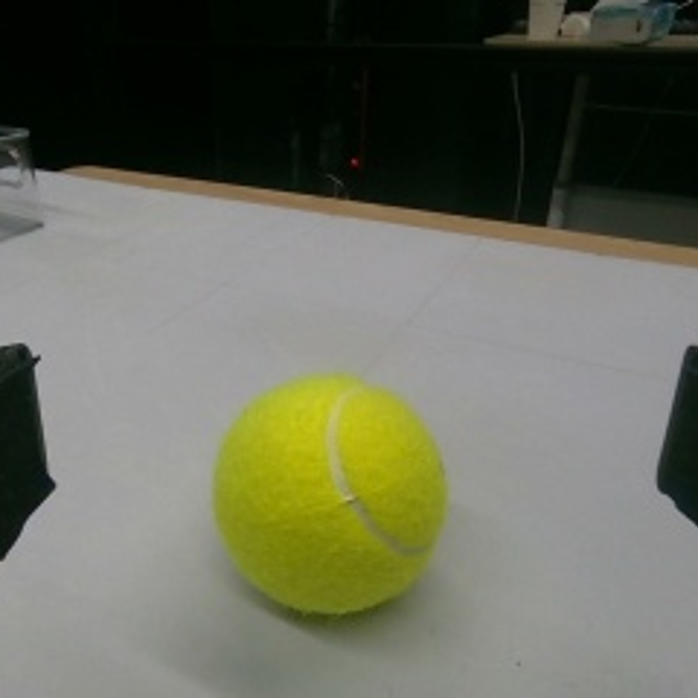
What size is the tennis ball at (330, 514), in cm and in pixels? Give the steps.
Actual span ≈ 6.1 cm
Opposite edges: (330, 376), (330, 612)
Span in pixels = 612 - 376 = 236 px
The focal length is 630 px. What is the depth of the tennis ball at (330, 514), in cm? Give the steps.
Distance from the camera = focal length · actual span / span in pixels = 630 · 6.1 / 236 = 16.3 cm
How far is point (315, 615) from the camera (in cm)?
18.5
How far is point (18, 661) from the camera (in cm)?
17.3
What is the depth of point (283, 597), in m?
0.165
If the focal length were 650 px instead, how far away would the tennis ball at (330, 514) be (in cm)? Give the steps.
Distance from the camera = focal length · actual span / span in pixels = 650 · 6.1 / 236 = 16.8 cm
